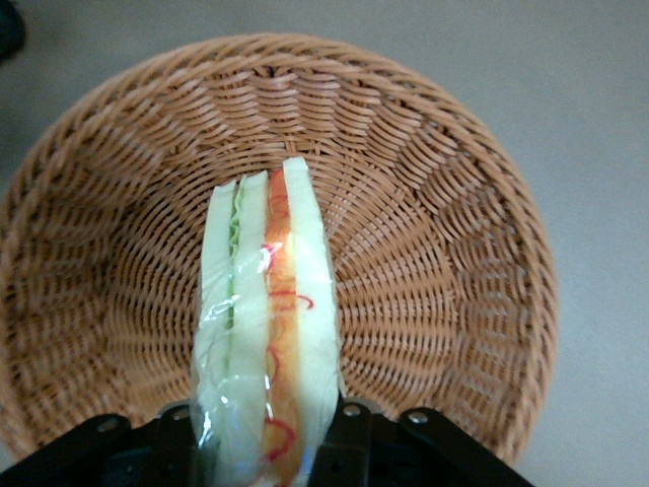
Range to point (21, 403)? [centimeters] around 19.3 cm
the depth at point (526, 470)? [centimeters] around 27.0 cm
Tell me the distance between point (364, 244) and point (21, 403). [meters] around 0.196 m
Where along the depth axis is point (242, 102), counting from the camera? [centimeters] around 21.1 cm
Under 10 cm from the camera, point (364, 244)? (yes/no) no
